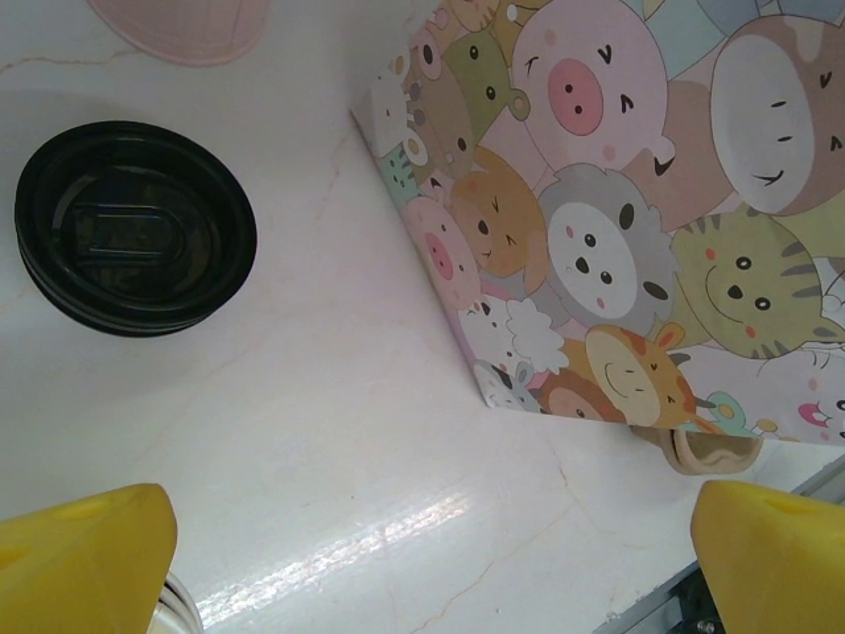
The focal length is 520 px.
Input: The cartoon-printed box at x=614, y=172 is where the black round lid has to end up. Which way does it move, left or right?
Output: Right
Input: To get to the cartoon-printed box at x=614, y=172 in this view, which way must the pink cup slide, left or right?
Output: Right
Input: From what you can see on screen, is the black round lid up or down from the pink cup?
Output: Down
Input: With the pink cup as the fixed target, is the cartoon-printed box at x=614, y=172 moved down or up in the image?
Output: Up
